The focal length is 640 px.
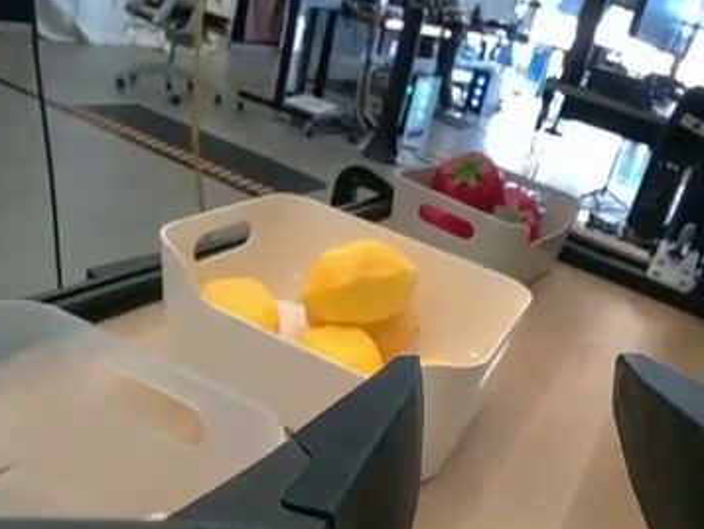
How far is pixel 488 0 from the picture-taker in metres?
3.96

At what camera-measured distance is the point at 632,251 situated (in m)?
0.74

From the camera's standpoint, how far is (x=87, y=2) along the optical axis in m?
4.84

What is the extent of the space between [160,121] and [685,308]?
11.855ft

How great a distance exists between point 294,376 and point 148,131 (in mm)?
3559

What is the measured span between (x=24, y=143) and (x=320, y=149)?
1623mm

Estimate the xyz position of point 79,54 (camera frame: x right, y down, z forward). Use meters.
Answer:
(-1.864, -1.464, 4.854)

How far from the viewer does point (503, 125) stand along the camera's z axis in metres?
4.15

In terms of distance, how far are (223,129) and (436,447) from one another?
3.89 meters

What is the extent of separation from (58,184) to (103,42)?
2.58 m

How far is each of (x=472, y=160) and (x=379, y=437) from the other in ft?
1.88

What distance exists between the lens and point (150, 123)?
3.78 metres

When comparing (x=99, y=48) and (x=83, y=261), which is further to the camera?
(x=99, y=48)

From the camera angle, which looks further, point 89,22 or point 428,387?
point 89,22

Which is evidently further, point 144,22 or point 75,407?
point 144,22

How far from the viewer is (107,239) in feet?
7.99

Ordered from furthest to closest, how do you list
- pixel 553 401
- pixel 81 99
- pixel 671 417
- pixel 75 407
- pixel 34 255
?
pixel 81 99, pixel 34 255, pixel 553 401, pixel 75 407, pixel 671 417

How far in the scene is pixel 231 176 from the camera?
3.30 metres

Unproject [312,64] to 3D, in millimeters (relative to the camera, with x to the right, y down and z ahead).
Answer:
(-256, -1419, 4684)

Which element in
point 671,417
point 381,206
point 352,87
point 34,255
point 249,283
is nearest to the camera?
point 671,417

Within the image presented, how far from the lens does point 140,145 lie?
3467 mm

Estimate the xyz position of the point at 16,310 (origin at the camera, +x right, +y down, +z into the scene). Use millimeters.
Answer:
(-130, 19, 276)

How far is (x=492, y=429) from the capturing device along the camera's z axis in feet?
1.29
